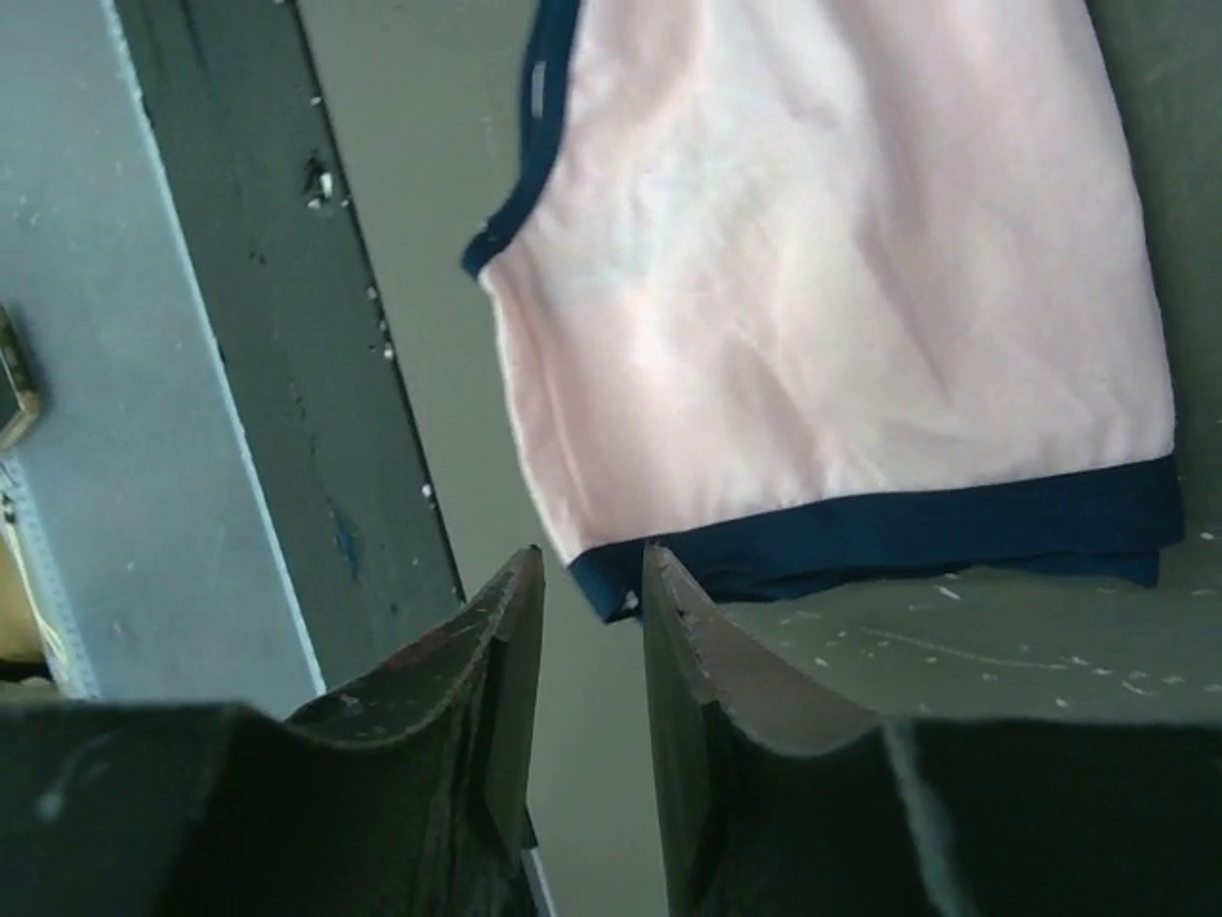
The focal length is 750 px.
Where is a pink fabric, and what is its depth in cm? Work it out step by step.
Location: (825, 258)
Edges: (491, 294), (1133, 184)
Apparent span = sqrt((1133 - 491)**2 + (294 - 184)**2) = 651 px
Actual span ~ 14.1 cm
Depth = focal length * actual span / apparent span = 750 * 14.1 / 651 = 16.2 cm
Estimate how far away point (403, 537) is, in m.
0.298
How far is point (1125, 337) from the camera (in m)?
0.129
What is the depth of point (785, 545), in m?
0.177
